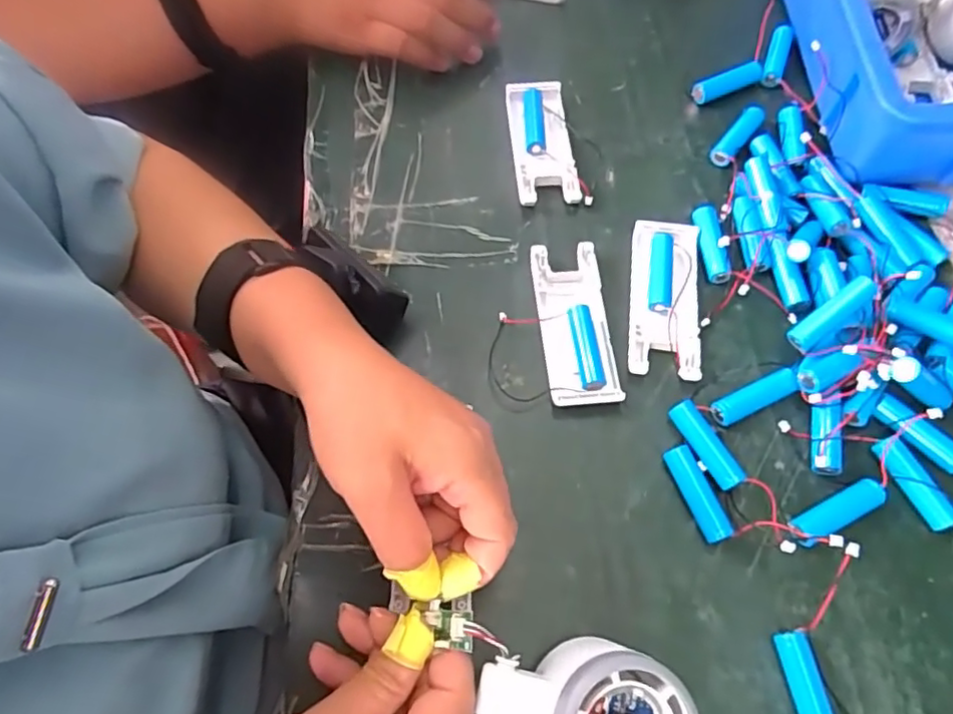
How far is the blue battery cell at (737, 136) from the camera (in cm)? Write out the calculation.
Endpoints: (761, 108), (713, 164)
True size ~ 5.2 cm
Size in pixels = sqrt((761 - 713)**2 + (164 - 108)**2) = 74 px
Focal length ~ 610 px
Distance from the camera = focal length * true size / size in pixels = 610 * 5.2 / 74 = 42.9 cm
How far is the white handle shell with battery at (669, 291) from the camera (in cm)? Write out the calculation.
Endpoints: (680, 223), (680, 377)
True size ~ 9.3 cm
Size in pixels = 377 - 223 = 154 px
Distance from the camera = focal length * true size / size in pixels = 610 * 9.3 / 154 = 36.8 cm
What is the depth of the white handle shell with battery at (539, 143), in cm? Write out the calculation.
Endpoints: (548, 81), (565, 203)
True size ~ 8.5 cm
Size in pixels = sqrt((565 - 548)**2 + (203 - 81)**2) = 123 px
Distance from the camera = focal length * true size / size in pixels = 610 * 8.5 / 123 = 42.2 cm
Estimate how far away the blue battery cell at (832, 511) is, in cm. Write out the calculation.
Endpoints: (804, 532), (882, 486)
True size ~ 4.7 cm
Size in pixels = sqrt((882 - 804)**2 + (532 - 486)**2) = 91 px
Distance from the camera = focal length * true size / size in pixels = 610 * 4.7 / 91 = 31.5 cm
